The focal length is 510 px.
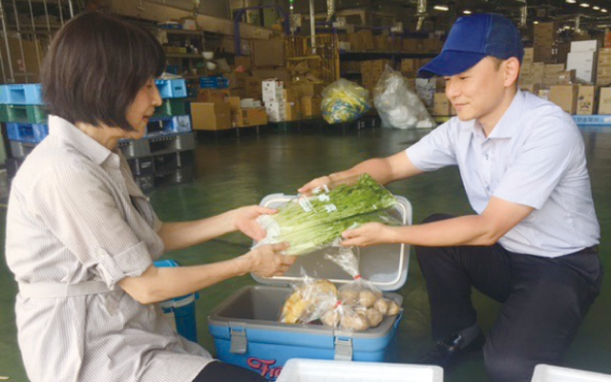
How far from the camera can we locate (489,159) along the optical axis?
1776 mm

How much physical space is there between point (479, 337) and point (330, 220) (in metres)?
0.84

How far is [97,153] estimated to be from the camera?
49.0 inches

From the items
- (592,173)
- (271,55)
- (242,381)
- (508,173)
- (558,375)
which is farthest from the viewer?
(271,55)

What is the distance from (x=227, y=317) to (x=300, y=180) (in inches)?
135

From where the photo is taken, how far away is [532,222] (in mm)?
1730

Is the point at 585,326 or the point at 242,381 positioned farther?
the point at 585,326

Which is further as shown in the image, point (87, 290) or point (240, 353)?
point (240, 353)

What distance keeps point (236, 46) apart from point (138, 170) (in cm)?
876

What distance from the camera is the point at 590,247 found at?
1731mm

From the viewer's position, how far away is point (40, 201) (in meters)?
1.14

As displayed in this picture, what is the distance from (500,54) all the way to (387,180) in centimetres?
73

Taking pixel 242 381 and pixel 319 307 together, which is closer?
pixel 242 381

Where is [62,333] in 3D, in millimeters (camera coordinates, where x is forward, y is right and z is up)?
(1204, -569, -334)

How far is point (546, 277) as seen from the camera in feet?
5.40

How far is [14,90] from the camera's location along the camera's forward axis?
475cm

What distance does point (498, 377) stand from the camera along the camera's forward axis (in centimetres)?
155

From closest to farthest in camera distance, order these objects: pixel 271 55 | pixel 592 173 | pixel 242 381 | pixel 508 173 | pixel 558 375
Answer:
pixel 558 375
pixel 242 381
pixel 508 173
pixel 592 173
pixel 271 55

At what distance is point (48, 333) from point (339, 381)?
0.69m

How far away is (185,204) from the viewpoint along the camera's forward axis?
4465mm

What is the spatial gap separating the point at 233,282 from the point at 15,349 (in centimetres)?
107

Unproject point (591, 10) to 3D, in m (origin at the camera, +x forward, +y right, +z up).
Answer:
(21.50, 11.95, 7.52)

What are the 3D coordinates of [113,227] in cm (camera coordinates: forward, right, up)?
(116, -44, -8)
